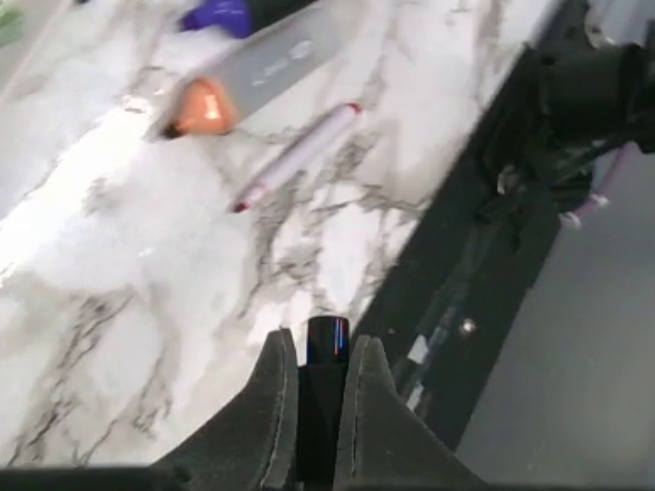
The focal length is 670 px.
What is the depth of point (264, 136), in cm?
29.1
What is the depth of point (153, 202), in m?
0.252
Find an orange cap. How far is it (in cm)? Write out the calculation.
Pixel: (207, 112)
Opposite edges: (200, 78), (202, 132)
Apparent size = √((202 − 200)² + (132 − 78)²) = 54 px
Actual size ≈ 2.1 cm
Distance from the camera = focal length × actual size / apparent size = 670 × 2.1 / 54 = 26.1 cm
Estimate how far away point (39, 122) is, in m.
0.220
